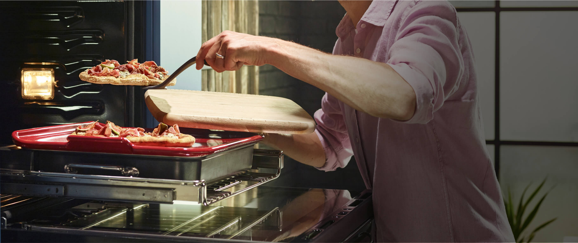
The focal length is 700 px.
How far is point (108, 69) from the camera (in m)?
1.400
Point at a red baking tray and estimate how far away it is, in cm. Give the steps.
Pixel: (125, 145)
Edges: (12, 138), (262, 138)
Apparent span = 262 − 12 = 250 px
True span ≈ 41.3 cm
Distance = focal length × true span ÷ apparent span = 700 × 41.3 ÷ 250 = 115.6 cm
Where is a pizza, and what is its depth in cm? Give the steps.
Pixel: (139, 134)
Edges: (76, 128), (194, 139)
Apparent span = √((194 − 76)² + (139 − 128)²) = 119 px
True span ≈ 20.3 cm
Distance = focal length × true span ÷ apparent span = 700 × 20.3 ÷ 119 = 119.4 cm
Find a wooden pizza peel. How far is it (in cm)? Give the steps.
Pixel: (225, 109)
Edges: (144, 98), (314, 122)
Apparent span = √((314 − 144)² + (122 − 98)²) = 172 px
True span ≈ 34.0 cm
Distance = focal length × true span ÷ apparent span = 700 × 34.0 ÷ 172 = 138.4 cm
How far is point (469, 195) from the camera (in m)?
1.388
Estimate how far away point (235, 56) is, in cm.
126.8
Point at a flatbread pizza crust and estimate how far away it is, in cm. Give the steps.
Pixel: (160, 141)
Edges: (71, 134), (194, 142)
Apparent span = √((194 − 71)² + (142 − 134)²) = 123 px
True span ≈ 19.9 cm
Distance = focal length × true span ÷ apparent span = 700 × 19.9 ÷ 123 = 113.3 cm
